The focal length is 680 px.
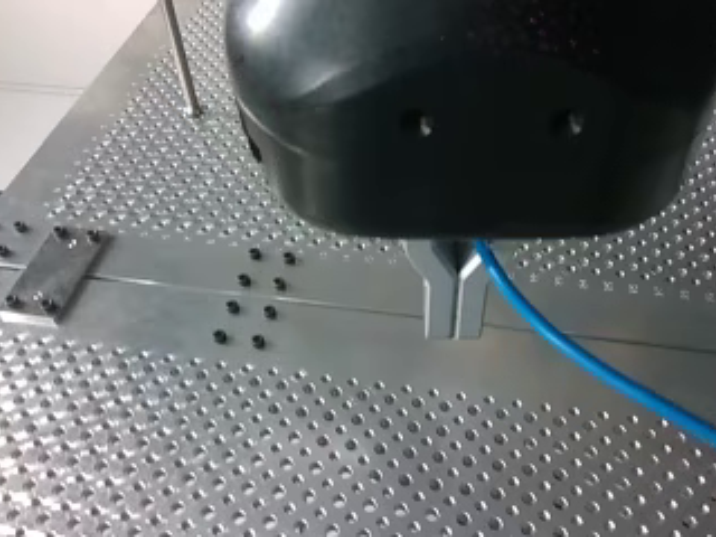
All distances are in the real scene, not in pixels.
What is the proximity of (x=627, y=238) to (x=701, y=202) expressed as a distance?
9.0 cm

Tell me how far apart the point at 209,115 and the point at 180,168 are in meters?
0.089

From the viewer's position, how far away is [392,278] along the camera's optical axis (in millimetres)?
563

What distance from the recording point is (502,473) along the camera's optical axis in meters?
0.441

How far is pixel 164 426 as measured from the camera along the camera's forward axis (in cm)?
47.9

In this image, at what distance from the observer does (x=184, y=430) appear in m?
0.476

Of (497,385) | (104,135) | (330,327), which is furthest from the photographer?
(104,135)

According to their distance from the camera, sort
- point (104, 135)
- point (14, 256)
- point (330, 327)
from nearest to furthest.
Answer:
point (330, 327), point (14, 256), point (104, 135)

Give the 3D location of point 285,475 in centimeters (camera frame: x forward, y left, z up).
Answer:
(44.8, 4.8, -13.6)

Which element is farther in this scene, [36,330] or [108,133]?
[108,133]

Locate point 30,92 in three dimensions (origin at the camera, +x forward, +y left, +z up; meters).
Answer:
(1.990, 0.912, 0.489)

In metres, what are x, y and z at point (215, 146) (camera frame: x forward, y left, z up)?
(0.696, 0.141, 0.122)

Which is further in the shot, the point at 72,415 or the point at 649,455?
the point at 72,415

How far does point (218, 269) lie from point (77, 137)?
0.824ft

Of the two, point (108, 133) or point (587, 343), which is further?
point (108, 133)

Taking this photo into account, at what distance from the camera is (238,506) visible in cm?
43.5

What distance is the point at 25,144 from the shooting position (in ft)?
6.004

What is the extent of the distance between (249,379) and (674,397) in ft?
1.008

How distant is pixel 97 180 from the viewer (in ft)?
2.183

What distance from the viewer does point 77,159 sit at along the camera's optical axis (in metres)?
0.688

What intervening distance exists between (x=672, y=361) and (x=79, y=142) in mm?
589

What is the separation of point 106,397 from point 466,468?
0.260 metres

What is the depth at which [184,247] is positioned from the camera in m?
0.599
